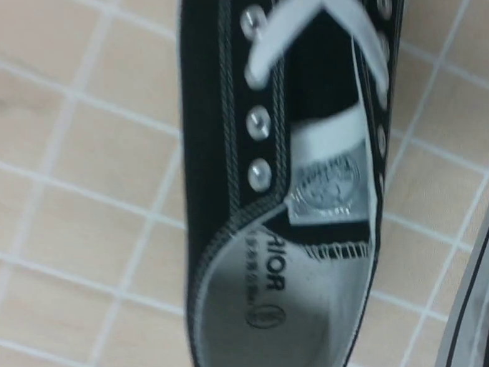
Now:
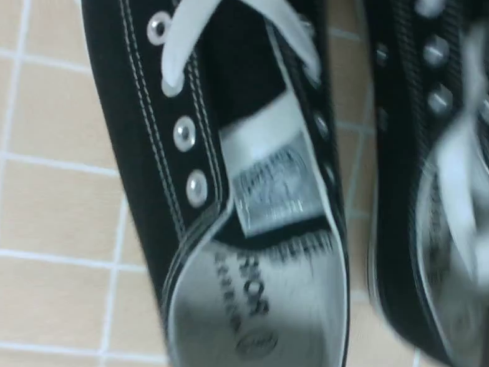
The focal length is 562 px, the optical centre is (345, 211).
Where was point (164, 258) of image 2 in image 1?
[211, 226]
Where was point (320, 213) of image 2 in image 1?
[363, 219]
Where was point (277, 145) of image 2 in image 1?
[339, 151]
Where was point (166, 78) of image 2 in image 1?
[252, 70]
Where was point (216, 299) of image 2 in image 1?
[240, 268]
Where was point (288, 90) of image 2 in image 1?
[359, 103]
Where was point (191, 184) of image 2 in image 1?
[254, 169]
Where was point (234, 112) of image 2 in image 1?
[307, 112]
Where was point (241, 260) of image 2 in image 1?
[269, 236]
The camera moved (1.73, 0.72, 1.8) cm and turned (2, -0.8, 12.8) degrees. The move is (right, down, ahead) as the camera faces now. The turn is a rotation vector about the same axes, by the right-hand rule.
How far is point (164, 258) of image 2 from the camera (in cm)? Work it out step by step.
Match in image 1: (211, 226)
Lens distortion: small
Without the rotation = (211, 226) rotated by (-2, 0.8, -12.8) degrees = (228, 274)
Shift in x = 228 - 164 = 64 px
Pixels from centre = 228 - 345 = -117 px
Depth = (focal length · move right - pixels from centre · move ahead) / shift = (562 · 1.73 - (-117) · 1.8) / 64 = (972.26 - (-210.6)) / 64 = 1182.86 / 64 = 18.5 cm
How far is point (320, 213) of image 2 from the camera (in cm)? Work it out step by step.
Match in image 1: (363, 219)
Lens distortion: small
Without the rotation = (363, 219) rotated by (-2, 0.8, -12.8) degrees = (374, 233)
Shift in x = 374 - 320 = 54 px
Pixels from centre = 374 - 345 = 29 px
Depth = (focal length · move right - pixels from centre · move ahead) / shift = (562 · 1.73 - 29 · 1.8) / 54 = (972.26 - 52.2) / 54 = 920.06 / 54 = 17.0 cm
